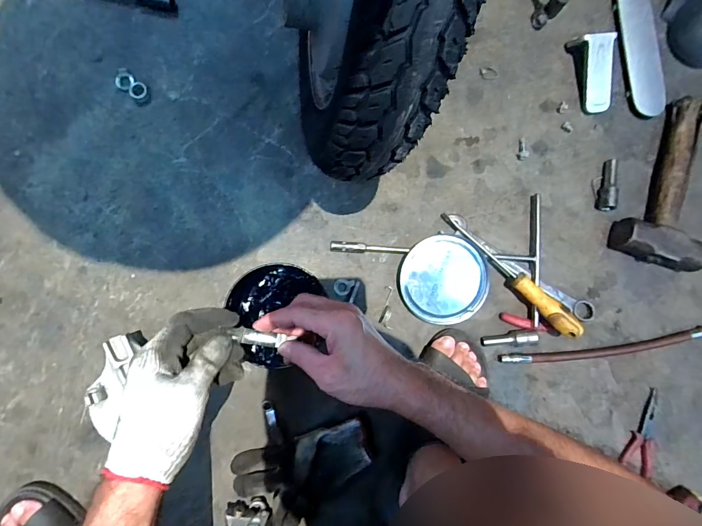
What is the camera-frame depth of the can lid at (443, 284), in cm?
54.5
